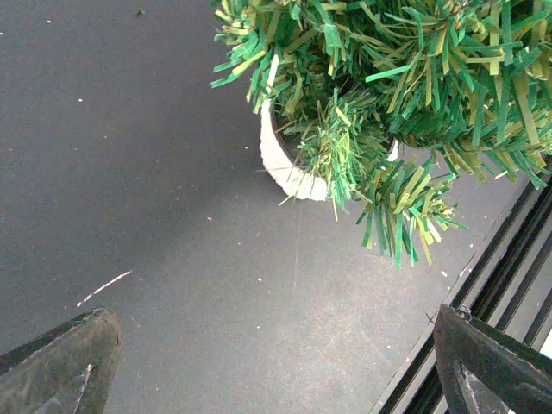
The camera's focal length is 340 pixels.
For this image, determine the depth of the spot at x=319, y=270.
284 millimeters

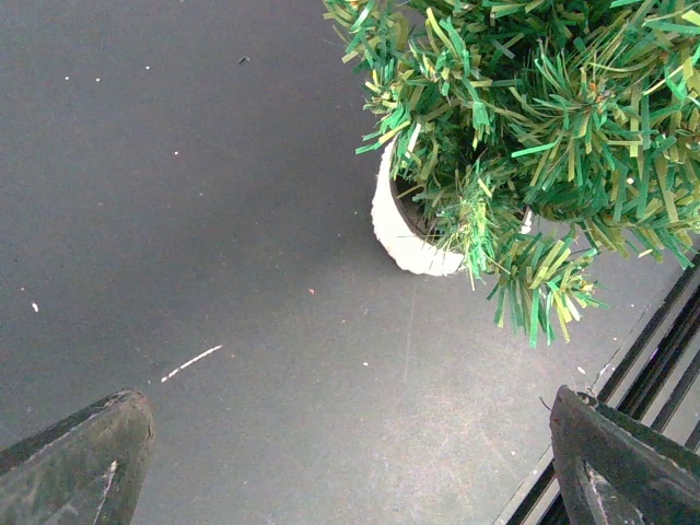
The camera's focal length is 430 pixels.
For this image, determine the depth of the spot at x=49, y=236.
278 millimeters

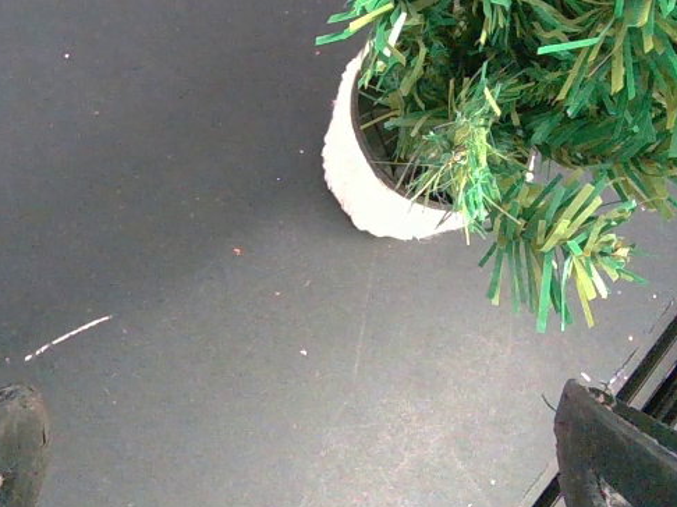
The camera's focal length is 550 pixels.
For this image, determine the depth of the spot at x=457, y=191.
138 millimeters

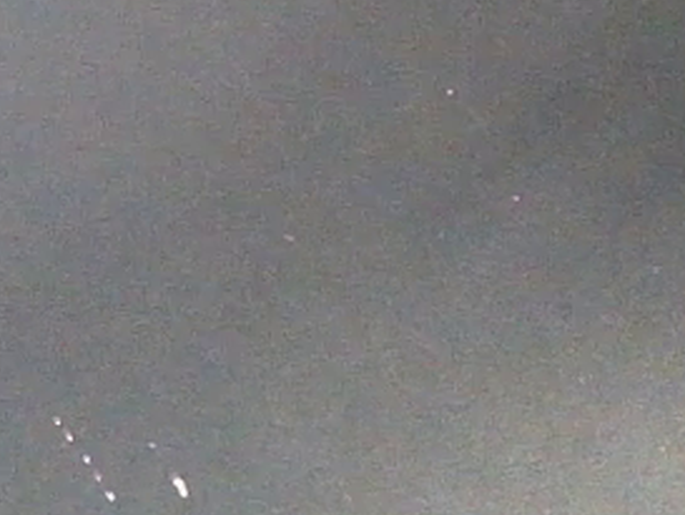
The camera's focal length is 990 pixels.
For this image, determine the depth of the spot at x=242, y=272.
291 millimeters

